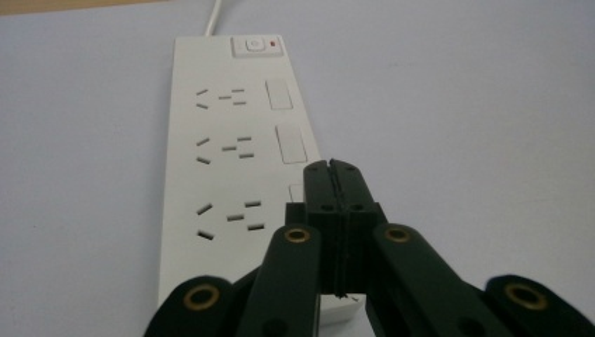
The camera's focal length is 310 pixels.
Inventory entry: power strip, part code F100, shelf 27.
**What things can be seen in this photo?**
A white power strip with a cord, a pale surface it lies on, and a black gripper.

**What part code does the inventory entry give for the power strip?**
The part code is F100.

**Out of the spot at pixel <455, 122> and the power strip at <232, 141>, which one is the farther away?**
the spot at pixel <455, 122>

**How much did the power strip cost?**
Can't tell from the photo.

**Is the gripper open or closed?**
The gripper is closed, with its jaws together.

